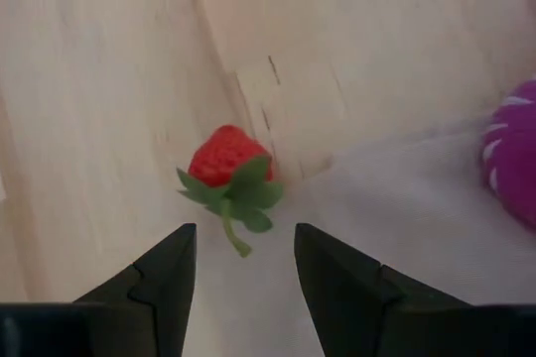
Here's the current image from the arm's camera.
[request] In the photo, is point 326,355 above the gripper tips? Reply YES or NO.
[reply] NO
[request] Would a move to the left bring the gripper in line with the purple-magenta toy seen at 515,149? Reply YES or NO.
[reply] NO
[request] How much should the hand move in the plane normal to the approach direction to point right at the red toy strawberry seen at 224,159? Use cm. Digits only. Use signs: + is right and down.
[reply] -0.9, -2.3
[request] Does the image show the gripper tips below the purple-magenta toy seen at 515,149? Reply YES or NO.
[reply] YES
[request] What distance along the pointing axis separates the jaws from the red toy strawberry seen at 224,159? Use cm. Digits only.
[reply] 1.4
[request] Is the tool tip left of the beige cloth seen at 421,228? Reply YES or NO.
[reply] YES
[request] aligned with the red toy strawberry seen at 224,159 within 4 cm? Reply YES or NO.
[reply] YES
